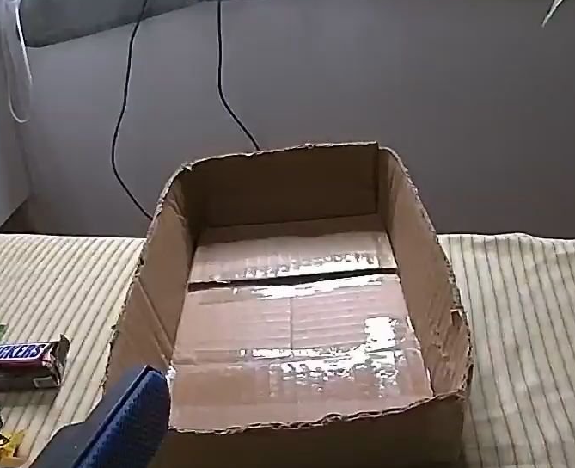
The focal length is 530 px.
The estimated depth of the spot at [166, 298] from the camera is 0.345 m.
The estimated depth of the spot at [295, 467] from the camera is 0.235 m.
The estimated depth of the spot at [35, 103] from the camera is 0.736 m.
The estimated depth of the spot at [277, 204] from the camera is 0.443 m.
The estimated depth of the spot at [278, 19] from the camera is 0.625 m.
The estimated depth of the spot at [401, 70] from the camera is 0.635 m.
